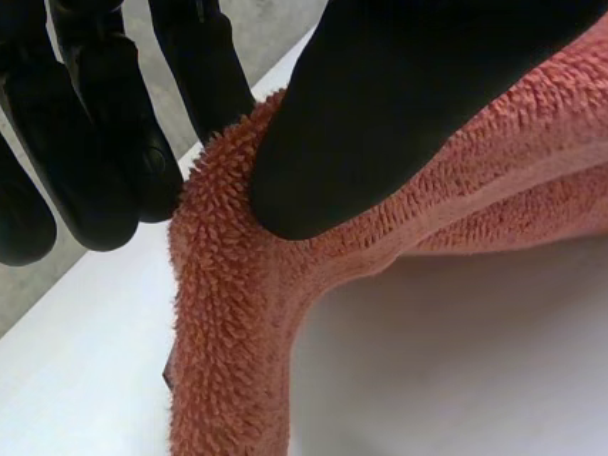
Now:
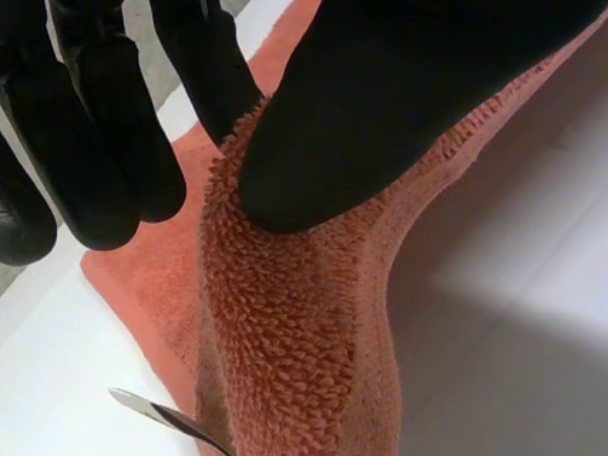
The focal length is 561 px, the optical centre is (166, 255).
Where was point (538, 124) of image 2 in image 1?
[414, 359]
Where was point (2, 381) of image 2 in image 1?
out of view
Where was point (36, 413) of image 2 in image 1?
out of view
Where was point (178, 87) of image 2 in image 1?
hidden
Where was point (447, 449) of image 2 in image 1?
out of view
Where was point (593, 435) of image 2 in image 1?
out of view
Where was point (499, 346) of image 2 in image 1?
out of view
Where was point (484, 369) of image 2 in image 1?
out of view
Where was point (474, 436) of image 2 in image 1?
out of view
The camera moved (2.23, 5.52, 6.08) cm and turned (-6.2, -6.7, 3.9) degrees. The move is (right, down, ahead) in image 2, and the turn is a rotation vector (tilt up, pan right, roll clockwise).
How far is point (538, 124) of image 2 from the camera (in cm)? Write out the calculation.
Match in image 1: (414, 359)
Lens distortion: small
Without the rotation = (414, 359) rotated by (6.2, 6.7, -3.9) degrees = (498, 282)
Parallax in y = 282 - 124 = 158 px
Pixels from centre = 282 - 255 = 27 px
Depth = (focal length * move down - pixels from centre * move ahead) / parallax = (561 * 5.52 - 27 * 6.08) / 158 = (3096.72 - 164.16) / 158 = 2932.56 / 158 = 18.6 cm
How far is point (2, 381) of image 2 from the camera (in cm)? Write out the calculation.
Match in image 1: out of view, so can't triangulate
Depth by eye ~ 45.9 cm
